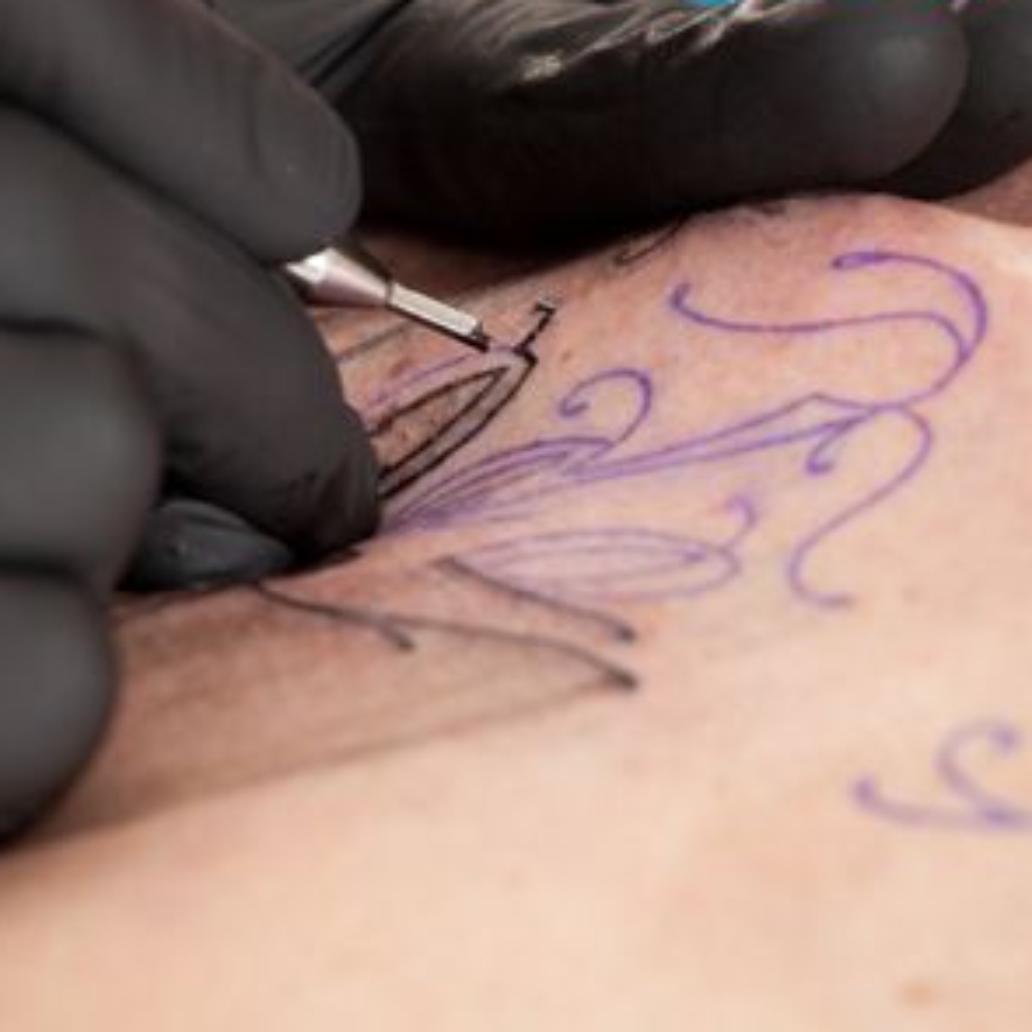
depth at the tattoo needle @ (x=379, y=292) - 0.288 metres.
